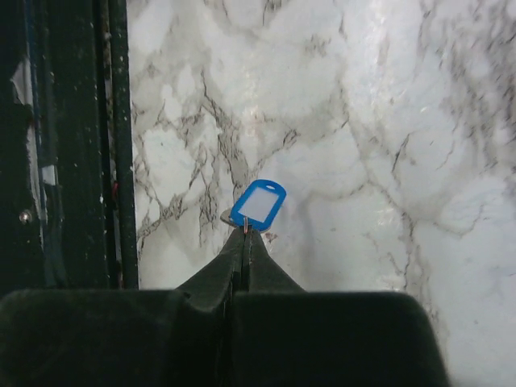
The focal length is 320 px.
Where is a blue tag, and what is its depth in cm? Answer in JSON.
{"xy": [260, 201], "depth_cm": 17.1}
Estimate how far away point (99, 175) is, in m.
0.254
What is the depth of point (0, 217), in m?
0.277
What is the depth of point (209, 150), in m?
0.227
